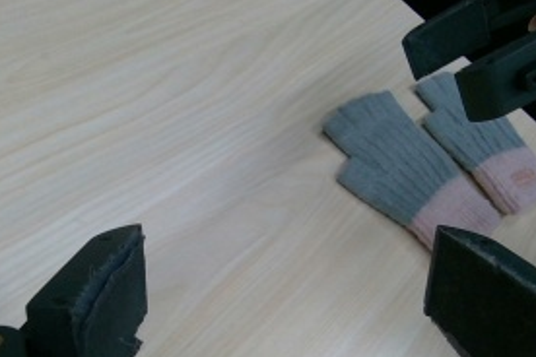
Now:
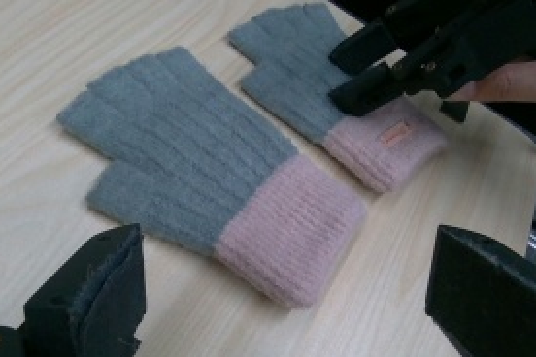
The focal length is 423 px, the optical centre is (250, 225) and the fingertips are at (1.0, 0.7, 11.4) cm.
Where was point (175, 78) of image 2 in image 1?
[386, 111]
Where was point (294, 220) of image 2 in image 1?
[458, 215]
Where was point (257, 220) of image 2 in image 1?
[436, 210]
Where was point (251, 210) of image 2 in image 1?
[433, 203]
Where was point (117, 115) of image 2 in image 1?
[354, 129]
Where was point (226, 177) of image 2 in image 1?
[417, 180]
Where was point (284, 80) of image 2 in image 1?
[451, 124]
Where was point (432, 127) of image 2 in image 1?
out of view
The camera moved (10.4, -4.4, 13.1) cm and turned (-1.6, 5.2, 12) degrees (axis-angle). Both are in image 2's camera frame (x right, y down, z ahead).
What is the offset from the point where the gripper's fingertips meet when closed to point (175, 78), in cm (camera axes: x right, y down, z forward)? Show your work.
In image 1: (386, 111)
Lens distortion: small
Without the rotation = (386, 111) rotated by (1.6, -5.2, -12) degrees = (319, 79)
Parallax in x = 319 - 175 = 144 px
Pixels from centre = 319 - 250 = 69 px
Depth = (focal length · move right - pixels from centre · move ahead) / parallax = (423 · 10.4 - 69 · 13.1) / 144 = (4399.2 - 903.9) / 144 = 3495.3 / 144 = 24.3 cm
Right of the camera = (x - centre x) · depth / focal length = (175 - 250) · 24.3 / 423 = -4.3 cm
Down from the camera = (y - centre y) · depth / focal length = (78 - 225) · 24.3 / 423 = -8.4 cm
From the fingertips = (right, down, depth) - fingertips = (-4.3, -8.4, 24.3) - (1.0, 0.7, 11.4) = (-5.3, -9.1, 12.9) cm
Is that point where the fingertips would close? no
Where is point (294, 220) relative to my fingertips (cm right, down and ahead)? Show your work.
In image 1: (458, 215)
Lens distortion: small
Without the rotation = (458, 215) rotated by (1.6, -5.2, -12) degrees = (405, 166)
Parallax in x = 405 - 294 = 111 px
Pixels from centre = 405 - 250 = 155 px
Depth = (focal length · move right - pixels from centre · move ahead) / parallax = (423 · 10.4 - 155 · 13.1) / 111 = (4399.2 - 2030.5) / 111 = 2368.7 / 111 = 21.3 cm
Right of the camera = (x - centre x) · depth / focal length = (294 - 250) · 21.3 / 423 = 2.2 cm
Down from the camera = (y - centre y) · depth / focal length = (220 - 225) · 21.3 / 423 = -0.3 cm
From the fingertips = (right, down, depth) - fingertips = (2.2, -0.3, 21.3) - (1.0, 0.7, 11.4) = (1.2, -1.0, 9.9) cm
Is that point where the fingertips would close? no
